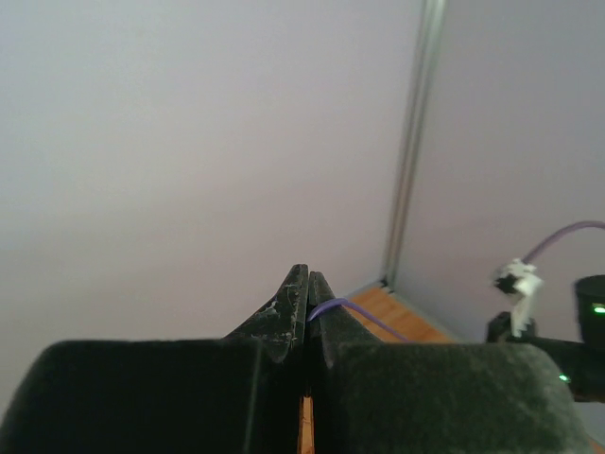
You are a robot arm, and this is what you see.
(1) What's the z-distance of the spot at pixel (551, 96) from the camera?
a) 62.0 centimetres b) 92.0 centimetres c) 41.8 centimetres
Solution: a
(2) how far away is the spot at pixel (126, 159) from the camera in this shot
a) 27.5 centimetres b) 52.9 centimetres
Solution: b
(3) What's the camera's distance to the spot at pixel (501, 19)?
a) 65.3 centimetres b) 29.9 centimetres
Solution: a
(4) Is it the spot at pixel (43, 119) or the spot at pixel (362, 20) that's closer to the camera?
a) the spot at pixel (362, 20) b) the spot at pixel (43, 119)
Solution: b
